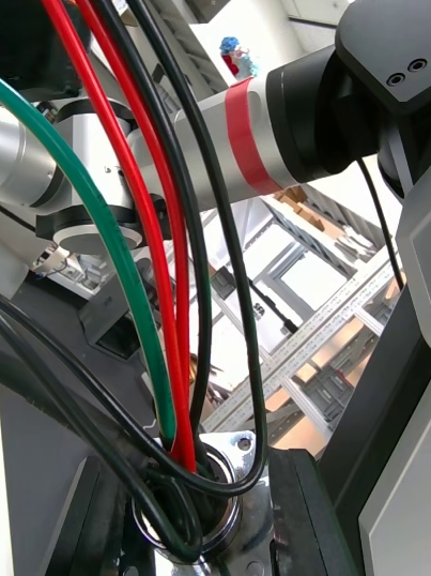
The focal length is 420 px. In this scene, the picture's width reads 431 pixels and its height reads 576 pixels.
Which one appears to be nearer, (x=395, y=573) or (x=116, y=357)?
(x=395, y=573)

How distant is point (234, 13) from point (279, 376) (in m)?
2.372

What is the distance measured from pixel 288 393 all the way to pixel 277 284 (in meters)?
1.016

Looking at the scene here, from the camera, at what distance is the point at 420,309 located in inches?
6.21

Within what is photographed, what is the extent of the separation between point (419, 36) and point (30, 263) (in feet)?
5.882

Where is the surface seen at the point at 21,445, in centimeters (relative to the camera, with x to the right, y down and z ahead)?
(-71.5, 58.4, 154.5)

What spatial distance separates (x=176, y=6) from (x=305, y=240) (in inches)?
78.33

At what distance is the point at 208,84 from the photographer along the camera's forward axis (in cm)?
287.9

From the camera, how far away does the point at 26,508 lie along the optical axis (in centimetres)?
136.2

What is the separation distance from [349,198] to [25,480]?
272.9 cm

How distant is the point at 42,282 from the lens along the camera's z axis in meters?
2.646

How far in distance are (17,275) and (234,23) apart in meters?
2.207

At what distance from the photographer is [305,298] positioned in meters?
3.360

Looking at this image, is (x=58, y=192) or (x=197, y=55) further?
(x=197, y=55)

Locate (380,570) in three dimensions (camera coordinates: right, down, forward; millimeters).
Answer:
(60, 103, 155)

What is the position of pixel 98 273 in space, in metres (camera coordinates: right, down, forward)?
(-0.783, -0.098, 2.806)

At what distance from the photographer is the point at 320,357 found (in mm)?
2797

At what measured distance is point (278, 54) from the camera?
3019 millimetres

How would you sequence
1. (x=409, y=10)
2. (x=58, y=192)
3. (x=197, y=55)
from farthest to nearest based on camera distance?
1. (x=197, y=55)
2. (x=58, y=192)
3. (x=409, y=10)

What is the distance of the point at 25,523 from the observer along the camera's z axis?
131.6 centimetres

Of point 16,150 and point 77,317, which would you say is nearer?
point 16,150

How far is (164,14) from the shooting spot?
239.8cm

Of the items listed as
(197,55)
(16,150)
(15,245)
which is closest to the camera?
(16,150)
